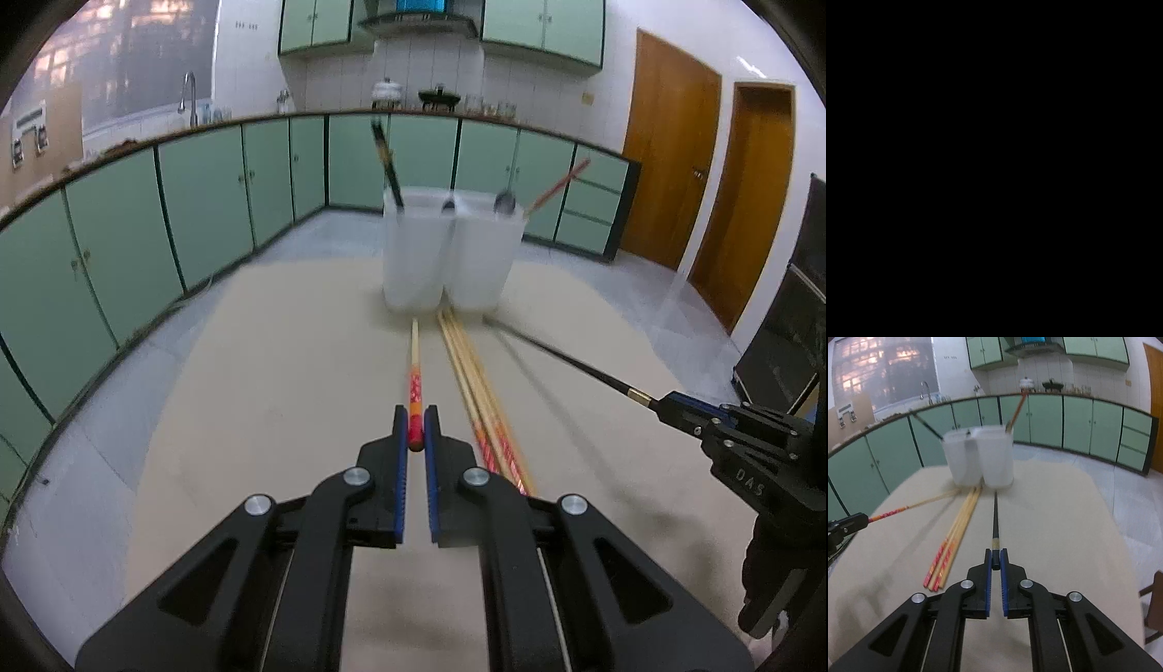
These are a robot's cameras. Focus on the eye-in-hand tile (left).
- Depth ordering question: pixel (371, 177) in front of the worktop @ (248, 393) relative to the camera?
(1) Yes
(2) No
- 2
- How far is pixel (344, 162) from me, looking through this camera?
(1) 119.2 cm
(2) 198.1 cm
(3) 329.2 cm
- 2
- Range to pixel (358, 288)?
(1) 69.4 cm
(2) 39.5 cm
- 2
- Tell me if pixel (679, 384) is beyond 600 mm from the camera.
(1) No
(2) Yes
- 1
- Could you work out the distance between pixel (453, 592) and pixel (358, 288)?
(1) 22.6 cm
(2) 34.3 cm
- 2
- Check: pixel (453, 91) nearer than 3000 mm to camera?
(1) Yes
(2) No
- 1
